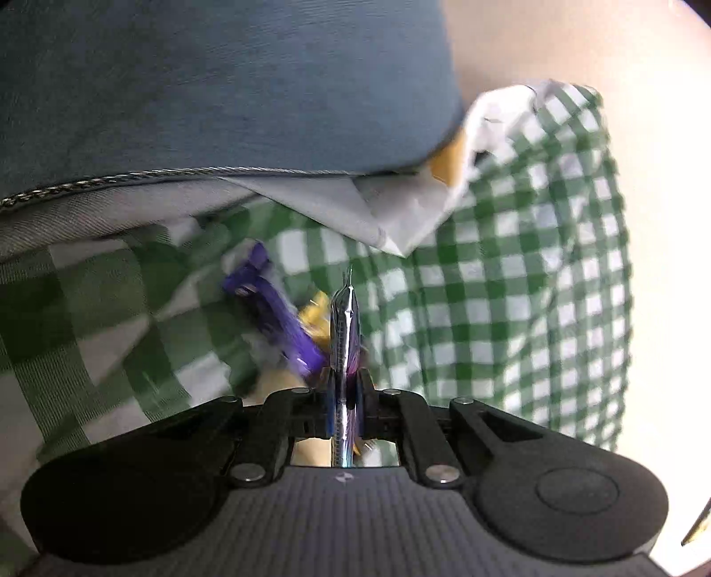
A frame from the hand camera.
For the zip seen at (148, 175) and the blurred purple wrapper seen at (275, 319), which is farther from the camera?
the blurred purple wrapper
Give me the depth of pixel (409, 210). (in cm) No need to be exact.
about 31 centimeters
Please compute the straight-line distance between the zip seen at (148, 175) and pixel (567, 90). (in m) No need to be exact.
about 0.49 meters
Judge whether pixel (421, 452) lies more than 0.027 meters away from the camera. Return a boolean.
true
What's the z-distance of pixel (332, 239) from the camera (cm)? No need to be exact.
about 30 centimeters
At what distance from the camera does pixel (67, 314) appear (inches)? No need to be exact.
about 3 inches
